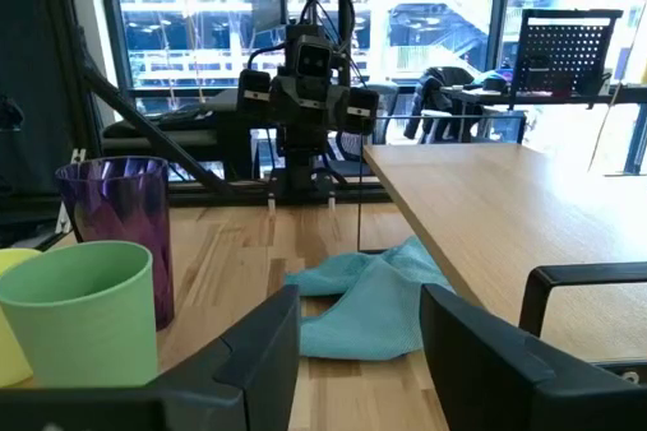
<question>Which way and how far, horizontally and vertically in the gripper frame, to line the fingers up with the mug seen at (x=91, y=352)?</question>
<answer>Go 0.147 metres left and 0.094 metres down.</answer>
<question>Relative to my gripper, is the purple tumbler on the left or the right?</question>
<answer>Going by the photo, left.</answer>
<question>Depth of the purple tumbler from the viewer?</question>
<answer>The depth is 0.325 metres.</answer>
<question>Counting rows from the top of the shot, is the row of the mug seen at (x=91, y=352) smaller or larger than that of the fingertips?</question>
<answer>The row number is larger for the mug seen at (x=91, y=352).</answer>
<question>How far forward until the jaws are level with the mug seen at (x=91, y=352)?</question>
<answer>Approx. 0.102 metres.</answer>
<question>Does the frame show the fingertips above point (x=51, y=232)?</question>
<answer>No.</answer>
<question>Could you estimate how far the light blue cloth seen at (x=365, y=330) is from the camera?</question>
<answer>Its depth is about 0.370 metres.</answer>
